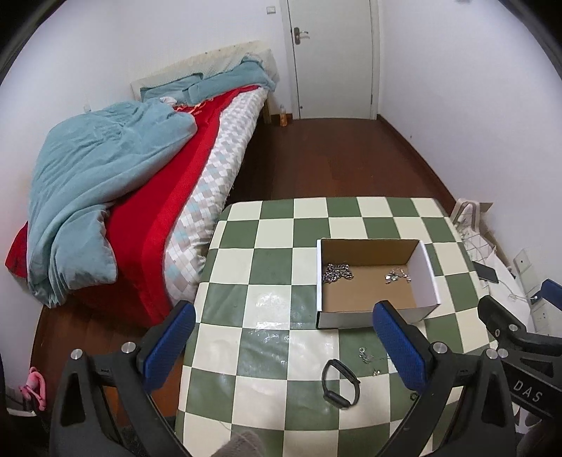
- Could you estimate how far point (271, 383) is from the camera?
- 9.9 inches from the camera.
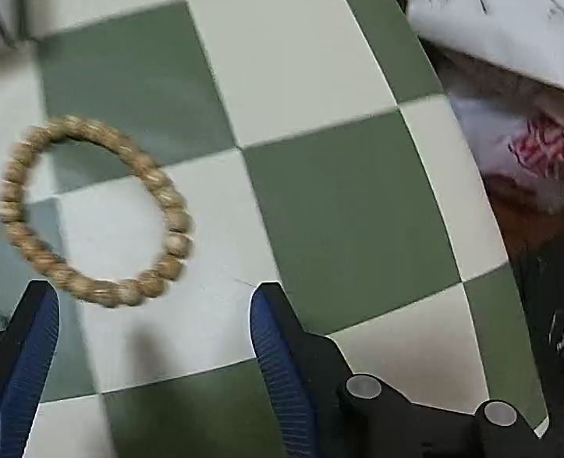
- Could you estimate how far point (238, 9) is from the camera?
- 7.9 inches from the camera.
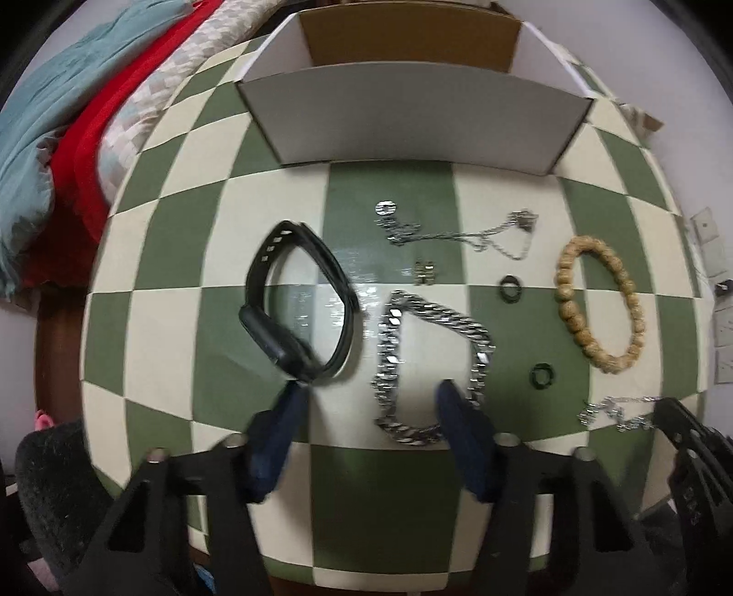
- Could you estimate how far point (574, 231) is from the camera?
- 5.1 inches from the camera.
